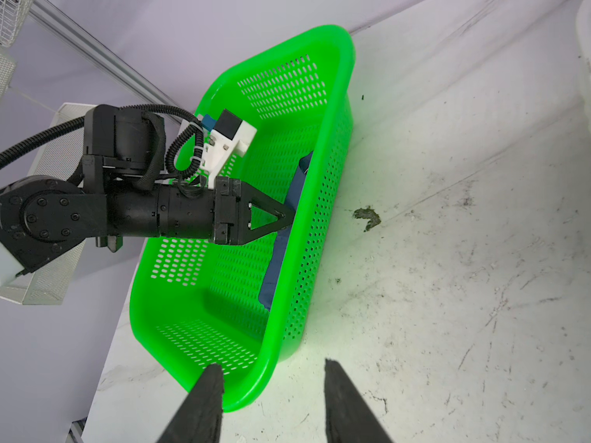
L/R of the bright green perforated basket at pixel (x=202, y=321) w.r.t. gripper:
Left.
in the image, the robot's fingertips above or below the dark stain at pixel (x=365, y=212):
Below.
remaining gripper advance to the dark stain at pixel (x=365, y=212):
20.4cm.
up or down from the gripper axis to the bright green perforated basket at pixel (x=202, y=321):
Down.
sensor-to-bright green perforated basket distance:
37.9cm.
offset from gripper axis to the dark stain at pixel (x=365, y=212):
Right: 11.1cm; down: 3.2cm.
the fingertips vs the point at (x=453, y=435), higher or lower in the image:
Higher.
